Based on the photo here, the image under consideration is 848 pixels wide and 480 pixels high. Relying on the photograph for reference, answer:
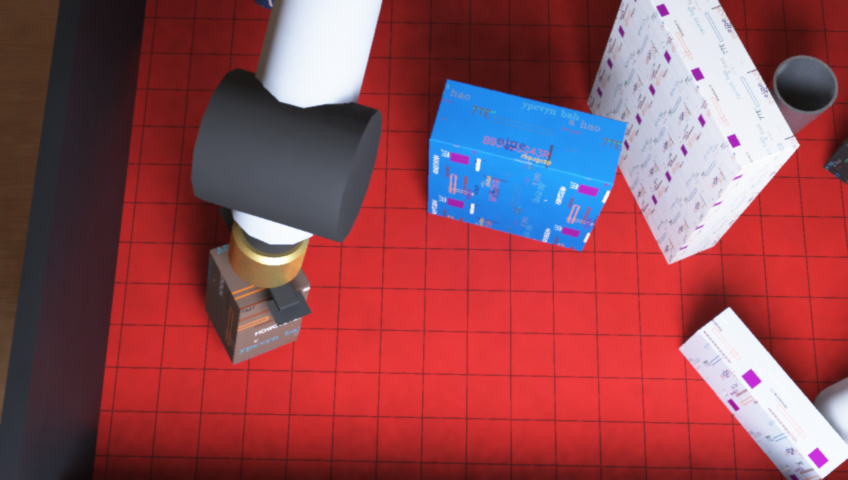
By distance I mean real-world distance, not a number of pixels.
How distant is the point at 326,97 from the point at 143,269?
420mm

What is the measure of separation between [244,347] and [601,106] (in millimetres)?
458

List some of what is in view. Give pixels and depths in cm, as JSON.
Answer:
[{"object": "box", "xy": [521, 164], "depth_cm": 98.3}]

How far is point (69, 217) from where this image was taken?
100.2 centimetres

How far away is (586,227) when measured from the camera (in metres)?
1.091

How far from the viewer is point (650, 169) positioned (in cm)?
110.1

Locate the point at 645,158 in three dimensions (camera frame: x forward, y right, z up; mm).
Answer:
(1103, 225, 83)

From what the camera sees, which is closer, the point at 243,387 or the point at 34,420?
the point at 34,420

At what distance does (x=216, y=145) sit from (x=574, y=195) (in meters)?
0.362

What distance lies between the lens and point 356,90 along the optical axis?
0.857 metres

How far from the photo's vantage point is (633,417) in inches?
43.66

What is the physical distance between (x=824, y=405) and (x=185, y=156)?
2.358ft

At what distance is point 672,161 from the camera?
1.036m

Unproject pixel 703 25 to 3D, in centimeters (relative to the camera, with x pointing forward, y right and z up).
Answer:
(93.4, 24.1, 18.5)

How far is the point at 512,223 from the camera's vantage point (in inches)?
44.77

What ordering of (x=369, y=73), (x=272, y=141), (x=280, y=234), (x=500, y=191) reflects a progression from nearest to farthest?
1. (x=272, y=141)
2. (x=280, y=234)
3. (x=500, y=191)
4. (x=369, y=73)

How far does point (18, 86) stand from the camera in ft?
7.129

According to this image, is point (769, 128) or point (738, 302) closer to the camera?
point (769, 128)
